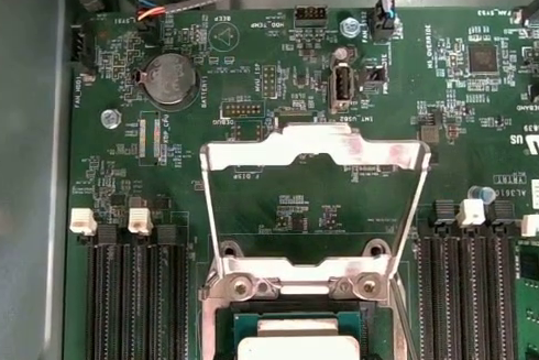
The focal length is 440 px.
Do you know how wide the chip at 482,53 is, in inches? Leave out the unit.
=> 0.4
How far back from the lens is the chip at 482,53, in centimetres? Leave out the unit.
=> 17.0
